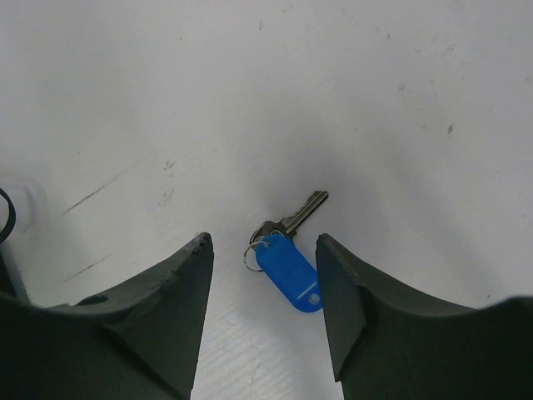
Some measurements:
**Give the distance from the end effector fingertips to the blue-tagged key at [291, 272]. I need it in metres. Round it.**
0.04 m from the fingertips.

